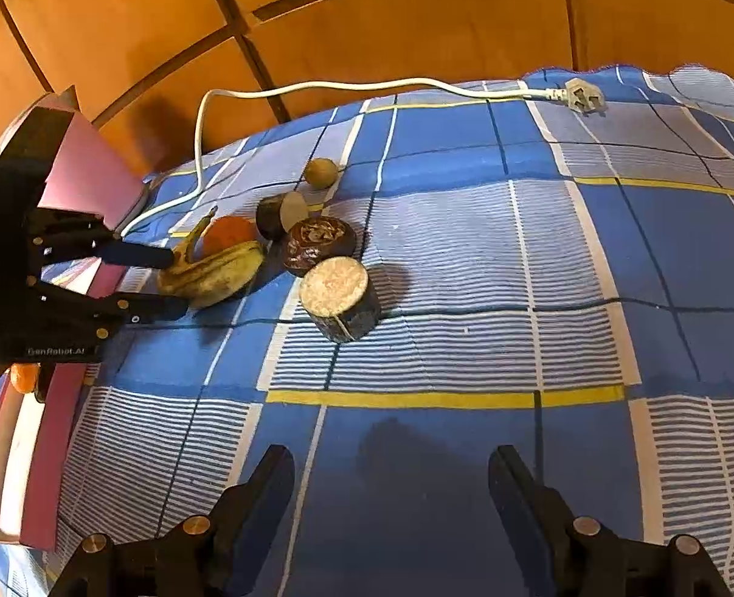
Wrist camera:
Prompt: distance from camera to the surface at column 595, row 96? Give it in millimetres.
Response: Somewhere near 256 mm.

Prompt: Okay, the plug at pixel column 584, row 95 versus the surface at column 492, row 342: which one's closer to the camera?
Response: Looks like the surface at column 492, row 342.

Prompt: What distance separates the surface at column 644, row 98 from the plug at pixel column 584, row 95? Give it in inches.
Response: It comes to 3.7 in.

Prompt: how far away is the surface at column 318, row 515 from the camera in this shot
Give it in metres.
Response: 0.128 m.

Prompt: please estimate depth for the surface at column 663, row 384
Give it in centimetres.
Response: About 11.4 cm from the camera.

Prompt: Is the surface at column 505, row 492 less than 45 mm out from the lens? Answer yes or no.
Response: No.

